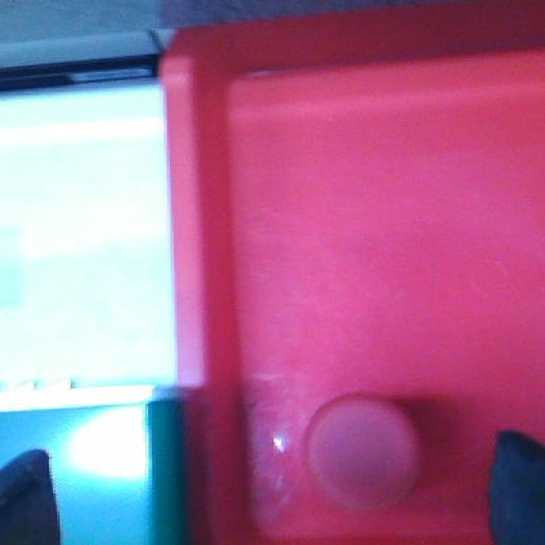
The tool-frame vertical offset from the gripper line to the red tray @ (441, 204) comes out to 0.9 centimeters up.
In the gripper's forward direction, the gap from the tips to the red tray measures 20.3 centimeters.
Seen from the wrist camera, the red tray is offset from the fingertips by 7.4 centimeters to the right.
